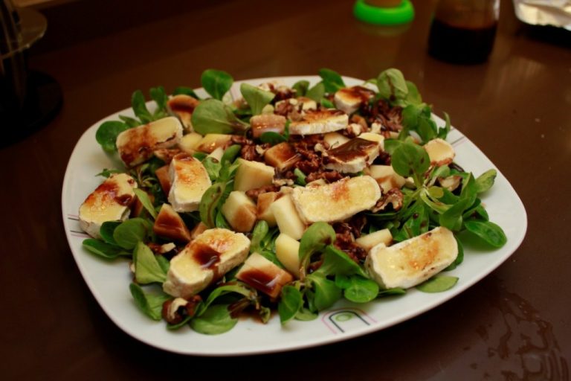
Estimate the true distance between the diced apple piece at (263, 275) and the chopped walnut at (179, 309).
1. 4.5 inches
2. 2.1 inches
2
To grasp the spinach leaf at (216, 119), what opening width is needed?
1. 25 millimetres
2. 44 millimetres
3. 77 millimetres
1
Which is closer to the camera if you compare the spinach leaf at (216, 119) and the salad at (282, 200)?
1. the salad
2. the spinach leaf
1
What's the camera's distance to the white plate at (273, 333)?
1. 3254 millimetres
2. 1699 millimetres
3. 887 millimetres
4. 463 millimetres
4
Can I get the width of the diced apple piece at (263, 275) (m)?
0.019 metres
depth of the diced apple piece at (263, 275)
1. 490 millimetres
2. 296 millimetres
1
